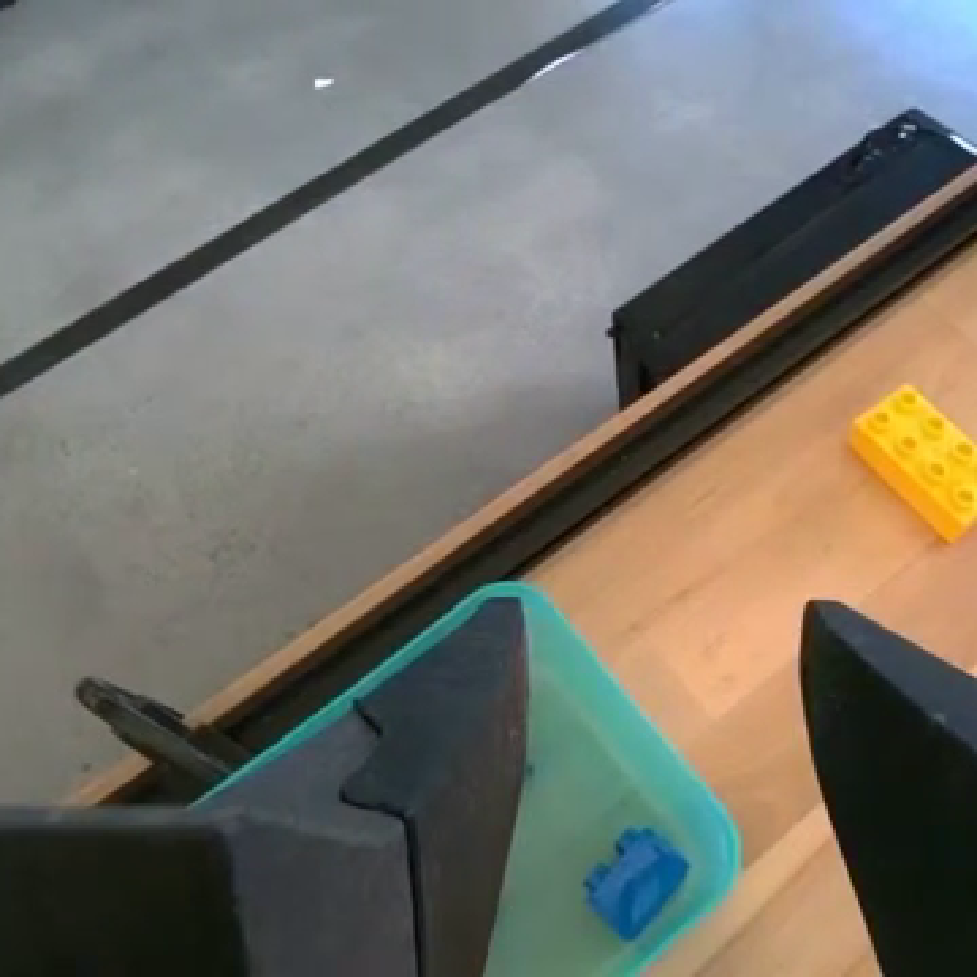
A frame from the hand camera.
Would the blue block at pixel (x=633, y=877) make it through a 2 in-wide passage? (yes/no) yes
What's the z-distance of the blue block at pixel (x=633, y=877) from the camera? 271 mm
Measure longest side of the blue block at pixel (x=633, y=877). 32 mm
